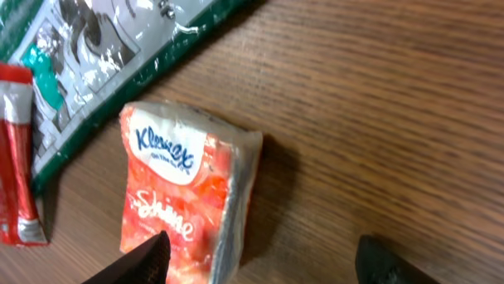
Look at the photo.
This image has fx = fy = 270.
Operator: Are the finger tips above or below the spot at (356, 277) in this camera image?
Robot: above
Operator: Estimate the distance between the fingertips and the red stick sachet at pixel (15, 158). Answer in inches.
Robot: about 7.1 inches
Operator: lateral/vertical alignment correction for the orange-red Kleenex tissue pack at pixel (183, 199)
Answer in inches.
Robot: 1.2 inches left / 0.4 inches up
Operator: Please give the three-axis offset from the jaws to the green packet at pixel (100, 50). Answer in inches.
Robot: 3.0 inches left / 2.4 inches up / 2.3 inches forward
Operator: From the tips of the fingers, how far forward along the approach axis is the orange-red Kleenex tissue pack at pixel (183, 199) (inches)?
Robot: about 0.5 inches
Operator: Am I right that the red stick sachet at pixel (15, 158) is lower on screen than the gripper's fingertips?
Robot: no
